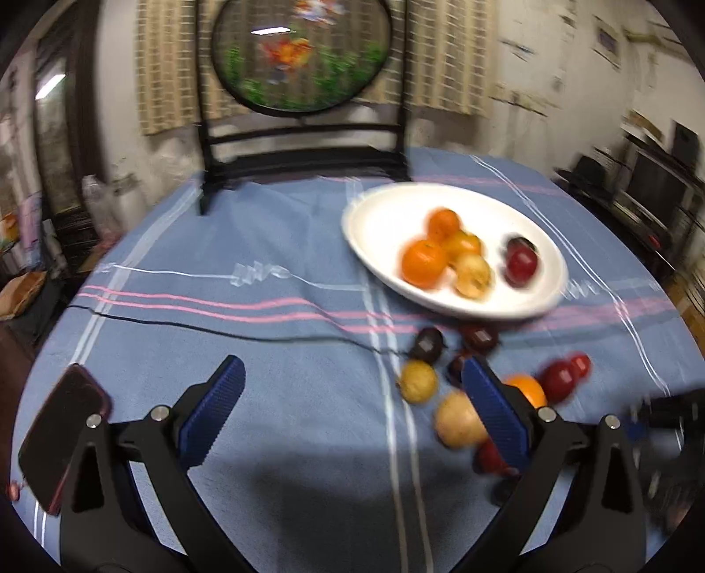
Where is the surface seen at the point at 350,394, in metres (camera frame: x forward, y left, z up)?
(0.173, 0.001, -0.078)

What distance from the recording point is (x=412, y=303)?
0.778 ft

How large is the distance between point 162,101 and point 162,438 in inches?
50.35

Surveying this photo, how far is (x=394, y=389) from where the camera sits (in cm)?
17.3

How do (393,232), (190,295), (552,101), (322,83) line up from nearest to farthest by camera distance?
(190,295), (393,232), (322,83), (552,101)

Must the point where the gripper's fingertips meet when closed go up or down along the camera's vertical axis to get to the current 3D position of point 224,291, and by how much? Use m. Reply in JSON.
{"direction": "up", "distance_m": 0.023}

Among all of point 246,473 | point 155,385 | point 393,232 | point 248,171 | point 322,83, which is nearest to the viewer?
point 246,473

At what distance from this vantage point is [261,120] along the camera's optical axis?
0.922 metres

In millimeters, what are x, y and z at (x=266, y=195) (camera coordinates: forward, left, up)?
(396, 135, 131)

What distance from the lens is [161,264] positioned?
26.7cm

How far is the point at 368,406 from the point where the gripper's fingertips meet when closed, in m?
0.061

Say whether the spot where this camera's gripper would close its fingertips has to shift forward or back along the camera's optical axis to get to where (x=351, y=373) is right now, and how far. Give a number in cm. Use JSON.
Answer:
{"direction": "forward", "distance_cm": 5.2}

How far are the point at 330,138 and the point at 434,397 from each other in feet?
3.501

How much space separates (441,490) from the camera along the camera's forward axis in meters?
0.119

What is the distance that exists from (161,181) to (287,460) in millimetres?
1394

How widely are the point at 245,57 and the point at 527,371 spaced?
1.769 ft

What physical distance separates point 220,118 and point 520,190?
1.110m

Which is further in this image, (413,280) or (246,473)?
(413,280)

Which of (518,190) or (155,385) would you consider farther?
(518,190)

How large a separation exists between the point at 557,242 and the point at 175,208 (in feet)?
1.994

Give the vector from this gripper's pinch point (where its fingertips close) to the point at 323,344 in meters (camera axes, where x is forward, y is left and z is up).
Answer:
(0.067, 0.022, -0.013)

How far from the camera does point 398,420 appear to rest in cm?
15.7

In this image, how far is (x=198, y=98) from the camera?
0.317 meters

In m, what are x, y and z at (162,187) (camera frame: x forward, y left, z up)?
(1.042, 0.943, 0.456)

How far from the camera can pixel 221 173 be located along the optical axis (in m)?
0.415

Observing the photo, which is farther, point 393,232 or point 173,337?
point 393,232

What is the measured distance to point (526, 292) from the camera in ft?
0.780
